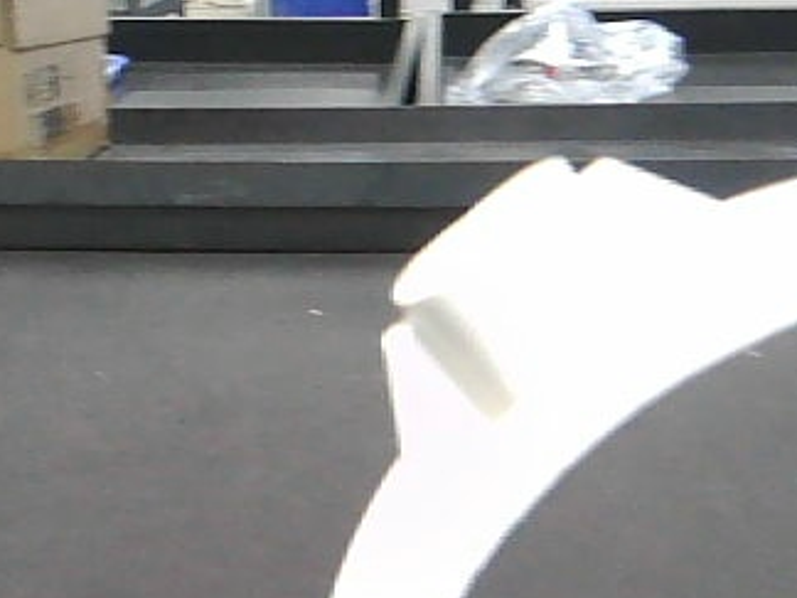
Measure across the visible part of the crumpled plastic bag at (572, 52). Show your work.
Actual size ≈ 28.2 cm
Opposite edges: (472, 54), (681, 50)
Size in the image = √((681 − 472)² + (54 − 50)²) = 209 px
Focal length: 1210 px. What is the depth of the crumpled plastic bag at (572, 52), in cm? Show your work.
Distance = focal length × actual size / size in the image = 1210 × 28.2 / 209 = 163.3 cm
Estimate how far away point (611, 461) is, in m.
0.712
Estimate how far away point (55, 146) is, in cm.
106.8
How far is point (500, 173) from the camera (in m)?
0.955
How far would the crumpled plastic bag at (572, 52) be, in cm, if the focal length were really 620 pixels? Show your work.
Distance = focal length × actual size / size in the image = 620 × 28.2 / 209 = 83.7 cm
